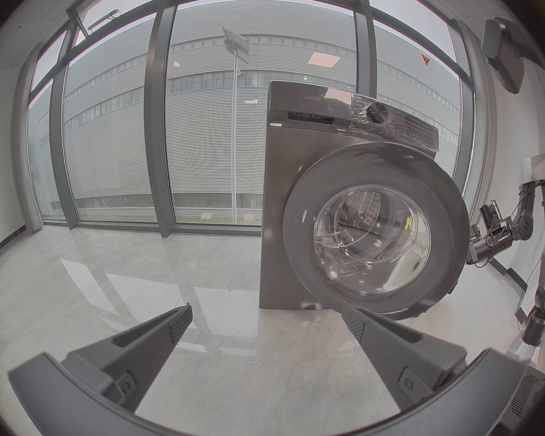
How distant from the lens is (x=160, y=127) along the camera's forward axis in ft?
3.054

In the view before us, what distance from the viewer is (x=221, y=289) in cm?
76.1

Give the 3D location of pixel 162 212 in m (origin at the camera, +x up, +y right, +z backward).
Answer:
(0.052, -0.850, -1.093)

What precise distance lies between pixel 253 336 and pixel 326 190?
1.970 ft

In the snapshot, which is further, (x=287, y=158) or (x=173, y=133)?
(x=173, y=133)

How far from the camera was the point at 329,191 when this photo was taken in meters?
0.421

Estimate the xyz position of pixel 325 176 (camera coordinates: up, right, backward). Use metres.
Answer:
(0.107, 0.136, -0.404)

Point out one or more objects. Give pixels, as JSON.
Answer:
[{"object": "door", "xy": [376, 229]}]

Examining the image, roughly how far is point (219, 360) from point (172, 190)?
1221 mm

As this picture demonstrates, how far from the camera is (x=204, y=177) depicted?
1.159 m

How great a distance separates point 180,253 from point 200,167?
644mm

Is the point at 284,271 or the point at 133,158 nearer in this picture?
the point at 284,271

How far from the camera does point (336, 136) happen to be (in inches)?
15.30

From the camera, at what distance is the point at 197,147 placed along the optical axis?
1.064 meters

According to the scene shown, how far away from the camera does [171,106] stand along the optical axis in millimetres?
922

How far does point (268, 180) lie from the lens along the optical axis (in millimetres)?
439

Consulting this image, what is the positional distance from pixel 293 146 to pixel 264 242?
0.976 feet

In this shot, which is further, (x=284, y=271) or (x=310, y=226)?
(x=284, y=271)
